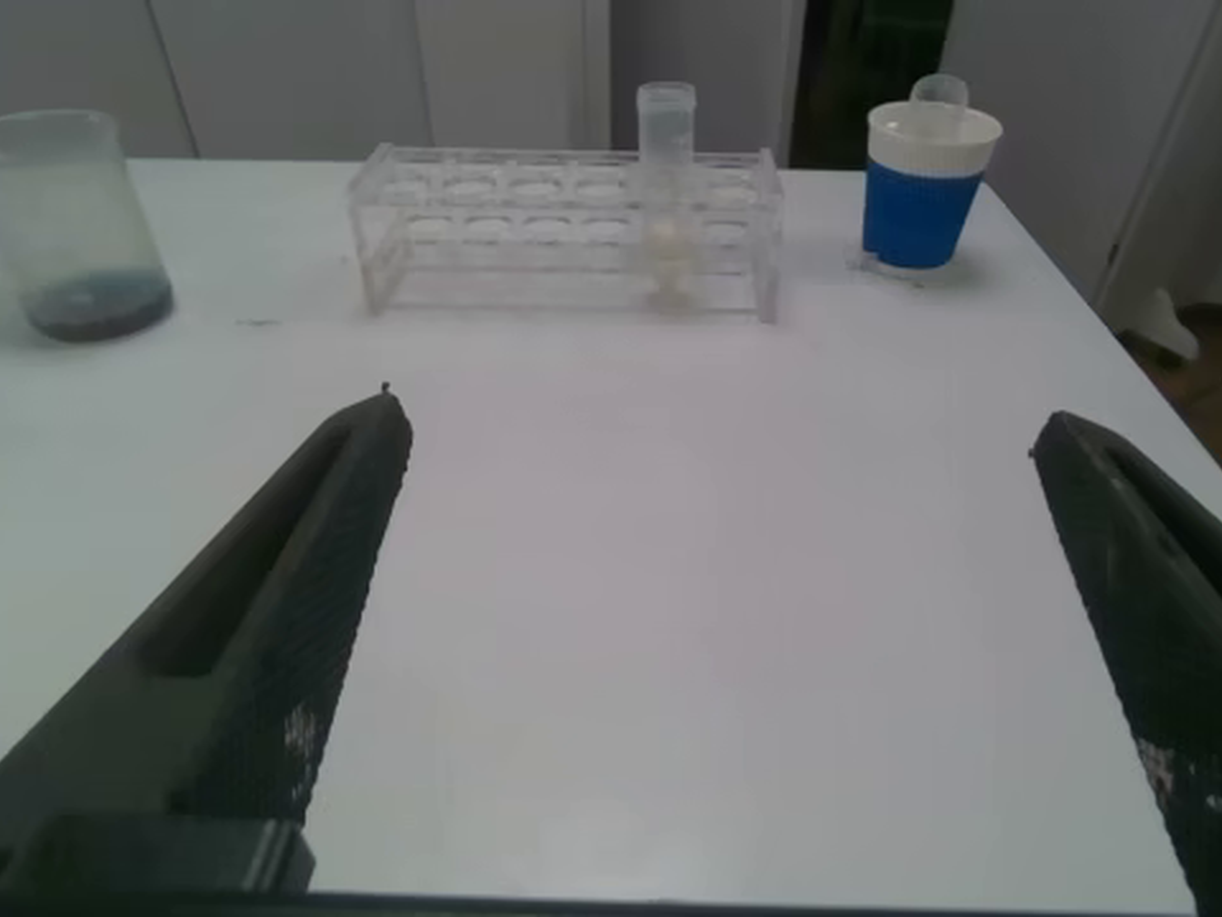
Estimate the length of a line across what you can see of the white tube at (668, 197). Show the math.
True size ≈ 12.4 cm
Opposite edges: (664, 82), (672, 311)
Size in the image = √((672 - 664)² + (311 - 82)²) = 229 px
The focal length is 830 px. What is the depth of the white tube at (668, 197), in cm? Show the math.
Distance from the camera = focal length · true size / size in the image = 830 · 12.4 / 229 = 44.9 cm
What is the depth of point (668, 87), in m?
0.450
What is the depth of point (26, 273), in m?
0.431
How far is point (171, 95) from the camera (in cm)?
132.7
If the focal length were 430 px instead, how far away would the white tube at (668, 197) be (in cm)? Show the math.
Distance from the camera = focal length · true size / size in the image = 430 · 12.4 / 229 = 23.3 cm
